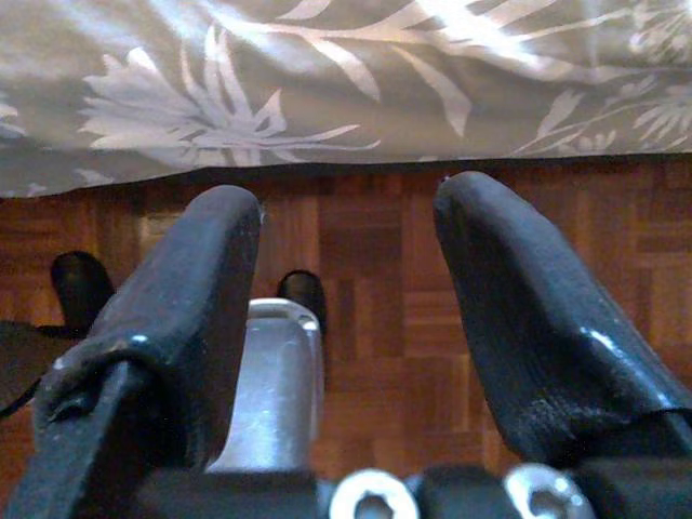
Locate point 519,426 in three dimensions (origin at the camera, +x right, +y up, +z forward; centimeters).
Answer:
(2.8, -2.7, 6.7)

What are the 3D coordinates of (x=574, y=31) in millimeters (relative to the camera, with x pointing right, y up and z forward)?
(151, 143, 280)

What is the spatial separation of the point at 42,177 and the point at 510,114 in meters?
0.418

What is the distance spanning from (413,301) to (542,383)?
2.074 feet

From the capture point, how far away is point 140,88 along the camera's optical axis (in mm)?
278

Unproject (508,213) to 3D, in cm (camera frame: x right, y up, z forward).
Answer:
(2.8, 0.7, 7.3)

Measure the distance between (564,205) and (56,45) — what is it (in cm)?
68.6

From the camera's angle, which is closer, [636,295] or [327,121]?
[327,121]

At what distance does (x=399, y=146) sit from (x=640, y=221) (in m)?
0.550

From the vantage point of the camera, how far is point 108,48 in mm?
256

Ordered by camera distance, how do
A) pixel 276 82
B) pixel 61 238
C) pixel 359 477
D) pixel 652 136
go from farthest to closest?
1. pixel 61 238
2. pixel 652 136
3. pixel 276 82
4. pixel 359 477

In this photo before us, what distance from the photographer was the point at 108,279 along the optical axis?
2.136 ft

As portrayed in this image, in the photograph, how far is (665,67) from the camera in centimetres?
33.1

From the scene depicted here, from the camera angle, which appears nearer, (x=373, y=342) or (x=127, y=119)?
(x=127, y=119)

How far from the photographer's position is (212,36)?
0.256m

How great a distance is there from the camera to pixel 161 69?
0.267 meters

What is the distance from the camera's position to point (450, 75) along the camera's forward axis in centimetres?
30.1

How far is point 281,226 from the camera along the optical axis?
67.0cm

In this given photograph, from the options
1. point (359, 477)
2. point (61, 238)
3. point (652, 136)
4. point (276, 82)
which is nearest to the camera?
point (359, 477)

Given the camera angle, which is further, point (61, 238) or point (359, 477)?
point (61, 238)

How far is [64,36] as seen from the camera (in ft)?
0.822

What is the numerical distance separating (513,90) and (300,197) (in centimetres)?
39.3

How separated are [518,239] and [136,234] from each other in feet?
2.199
